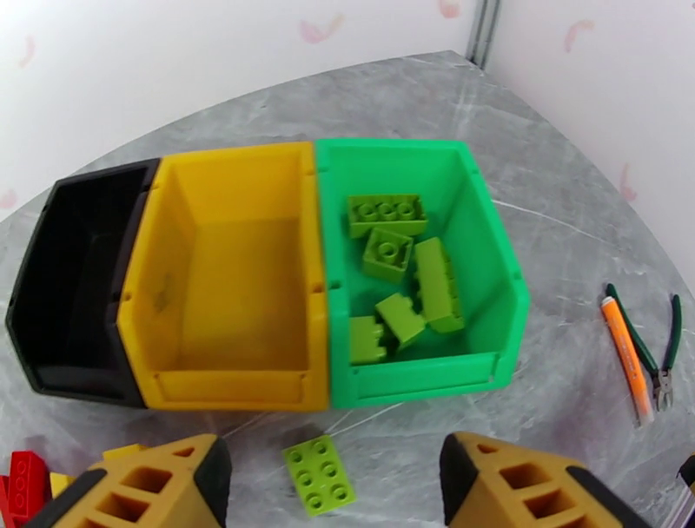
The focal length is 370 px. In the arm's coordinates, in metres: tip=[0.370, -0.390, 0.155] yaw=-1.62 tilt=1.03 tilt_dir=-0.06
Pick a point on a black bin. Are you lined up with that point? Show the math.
Black bin: pixel (69, 287)
Spot straight below the gripper: (334, 463)
Error right in the image ≈ -0.241 m
Error up in the image ≈ 0.119 m
Image right, in the arm's axes = (cos(yaw), sin(yaw)) = (cos(-1.62), sin(-1.62)) = (-0.049, -0.999)
Image up, in the arm's axes = (-sin(yaw), cos(yaw)) = (0.999, -0.049)
Move = error right × image right + error up × image up = -0.241 × (-0.049, -0.999) + 0.119 × (0.999, -0.049) = (0.131, 0.235) m
Goal = tip + move = (0.370, -0.390) + (0.131, 0.235) = (0.501, -0.155) m
Length of the move = √(0.131² + 0.235²) = 0.269 m
Lined up (within 0.02 m)? 0.269 ≥ 0.02, so no
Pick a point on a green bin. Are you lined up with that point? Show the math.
Green bin: pixel (486, 260)
Spot straight below the gripper: (334, 463)
Error right in the image ≈ 0.101 m
Error up in the image ≈ 0.122 m
Image right, in the arm's axes = (cos(yaw), sin(yaw)) = (cos(-1.62), sin(-1.62)) = (-0.049, -0.999)
Image up, in the arm's axes = (-sin(yaw), cos(yaw)) = (0.999, -0.049)
Move = error right × image right + error up × image up = 0.101 × (-0.049, -0.999) + 0.122 × (0.999, -0.049) = (0.117, -0.107) m
Goal = tip + move = (0.370, -0.390) + (0.117, -0.107) = (0.487, -0.497) m
Length of the move = √(0.117² + (-0.107)²) = 0.159 m
Lined up (within 0.02 m)? 0.159 ≥ 0.02, so no
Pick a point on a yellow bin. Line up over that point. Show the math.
Yellow bin: pixel (225, 287)
Spot straight below the gripper: (334, 463)
Error right in the image ≈ -0.087 m
Error up in the image ≈ 0.131 m
Image right, in the arm's axes = (cos(yaw), sin(yaw)) = (cos(-1.62), sin(-1.62)) = (-0.049, -0.999)
Image up, in the arm's axes = (-sin(yaw), cos(yaw)) = (0.999, -0.049)
Move = error right × image right + error up × image up = -0.087 × (-0.049, -0.999) + 0.131 × (0.999, -0.049) = (0.135, 0.080) m
Goal = tip + move = (0.370, -0.390) + (0.135, 0.080) = (0.505, -0.310) m
Length of the move = √(0.135² + 0.080²) = 0.157 m
Lined up before moving (within 0.02 m)? 0.157 ≥ 0.02, so no
